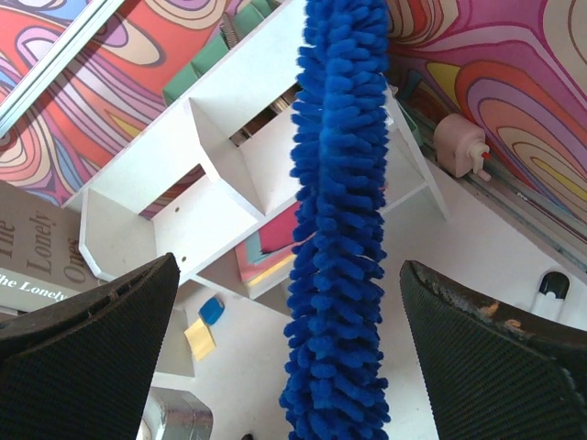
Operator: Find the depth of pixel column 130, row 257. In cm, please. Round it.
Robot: 47 cm.
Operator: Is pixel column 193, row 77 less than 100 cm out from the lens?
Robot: Yes.
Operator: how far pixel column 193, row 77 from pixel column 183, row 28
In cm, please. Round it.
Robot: 9 cm.
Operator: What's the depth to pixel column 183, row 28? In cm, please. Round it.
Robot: 68 cm.
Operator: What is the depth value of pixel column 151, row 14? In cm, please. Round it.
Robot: 65 cm.
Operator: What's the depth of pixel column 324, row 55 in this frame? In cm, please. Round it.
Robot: 25 cm.
